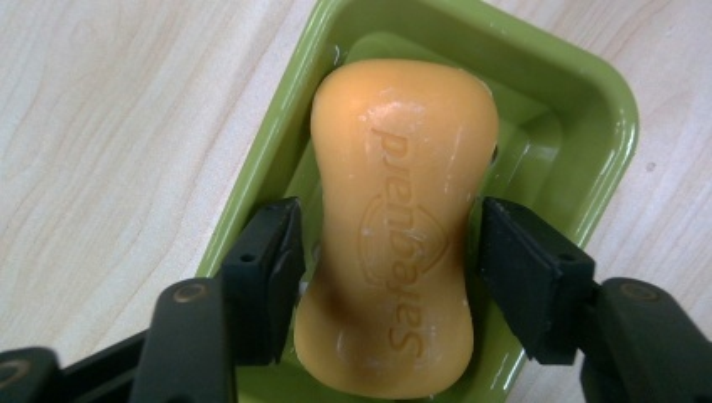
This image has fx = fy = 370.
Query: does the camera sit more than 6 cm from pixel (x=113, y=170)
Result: Yes
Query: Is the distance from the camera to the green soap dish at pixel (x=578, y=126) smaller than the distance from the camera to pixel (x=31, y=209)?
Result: Yes
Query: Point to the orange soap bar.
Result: (x=402, y=168)
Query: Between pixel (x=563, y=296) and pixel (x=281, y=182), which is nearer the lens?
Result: pixel (x=563, y=296)
